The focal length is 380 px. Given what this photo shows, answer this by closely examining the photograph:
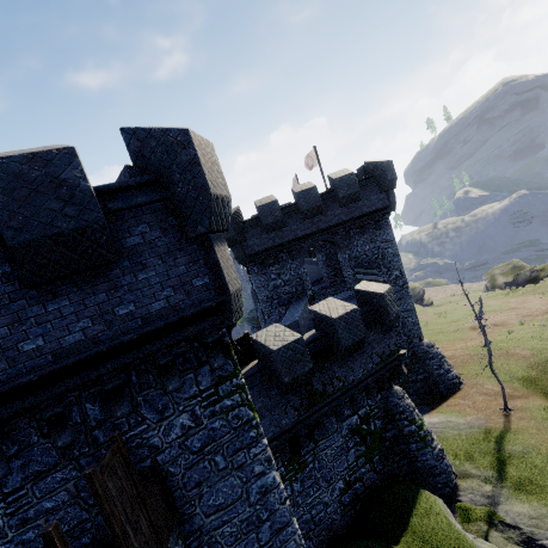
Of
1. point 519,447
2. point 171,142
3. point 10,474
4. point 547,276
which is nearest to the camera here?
point 10,474

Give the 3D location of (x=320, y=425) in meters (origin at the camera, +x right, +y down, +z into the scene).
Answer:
(1.85, 6.19, 15.12)

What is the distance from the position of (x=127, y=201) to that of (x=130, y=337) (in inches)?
92.0

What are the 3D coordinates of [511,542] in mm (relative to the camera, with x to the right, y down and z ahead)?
(8942, 10186, 14139)

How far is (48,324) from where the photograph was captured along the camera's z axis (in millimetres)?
5666

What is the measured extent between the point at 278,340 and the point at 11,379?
9.31 m

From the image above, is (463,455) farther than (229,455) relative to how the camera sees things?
Yes

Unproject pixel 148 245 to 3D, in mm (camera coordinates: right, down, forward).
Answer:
(-2241, -487, 6713)

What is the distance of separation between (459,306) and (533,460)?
4909 centimetres

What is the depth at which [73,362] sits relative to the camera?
572 cm

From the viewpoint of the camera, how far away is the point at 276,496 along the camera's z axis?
7981 millimetres

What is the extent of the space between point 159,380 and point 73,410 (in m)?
1.54

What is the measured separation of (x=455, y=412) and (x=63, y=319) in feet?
75.7

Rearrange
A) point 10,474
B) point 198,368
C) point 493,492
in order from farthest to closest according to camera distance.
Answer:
point 493,492 > point 198,368 > point 10,474

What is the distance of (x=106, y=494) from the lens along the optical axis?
15.5 ft

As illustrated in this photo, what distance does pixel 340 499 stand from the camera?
50.5 feet

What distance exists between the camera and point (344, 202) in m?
25.1

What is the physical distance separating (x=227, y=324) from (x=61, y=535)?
172 inches

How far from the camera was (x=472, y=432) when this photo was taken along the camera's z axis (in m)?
20.3

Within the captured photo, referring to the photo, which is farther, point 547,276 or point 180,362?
point 547,276

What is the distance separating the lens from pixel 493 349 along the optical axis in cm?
2992

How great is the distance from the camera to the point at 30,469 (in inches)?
221

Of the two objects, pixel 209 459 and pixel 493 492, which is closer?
pixel 209 459
